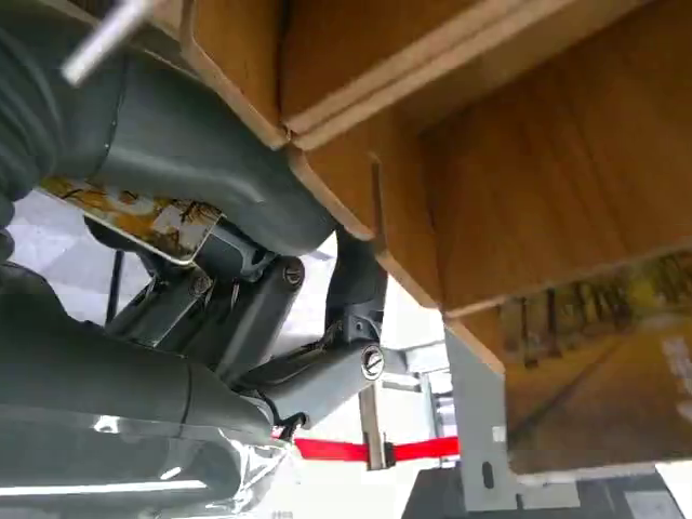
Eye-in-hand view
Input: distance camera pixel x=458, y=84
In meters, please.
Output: 0.11 m.
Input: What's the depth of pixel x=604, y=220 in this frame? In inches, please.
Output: 4 in.
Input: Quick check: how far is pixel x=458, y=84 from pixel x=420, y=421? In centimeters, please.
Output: 348 cm.
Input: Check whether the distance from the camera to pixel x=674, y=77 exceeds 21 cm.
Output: No.
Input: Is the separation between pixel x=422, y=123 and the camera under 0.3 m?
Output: Yes.
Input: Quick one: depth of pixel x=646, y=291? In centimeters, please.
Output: 8 cm.
